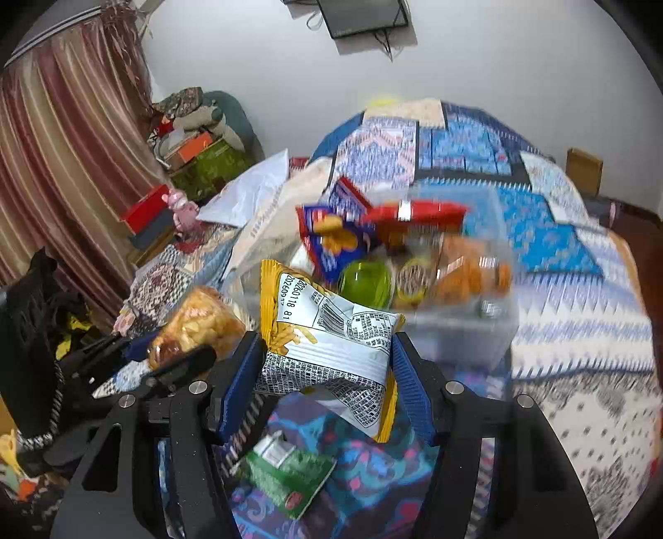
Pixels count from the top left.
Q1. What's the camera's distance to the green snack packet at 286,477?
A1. about 5 inches

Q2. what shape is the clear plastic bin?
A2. rectangular, open-topped box

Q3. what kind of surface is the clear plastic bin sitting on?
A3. a patterned patchwork fabric cover

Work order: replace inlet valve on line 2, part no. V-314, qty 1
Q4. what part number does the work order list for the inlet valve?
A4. The inlet valve's part number is V-314.

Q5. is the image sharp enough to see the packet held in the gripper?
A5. Yes, the held packet is in clear focus.

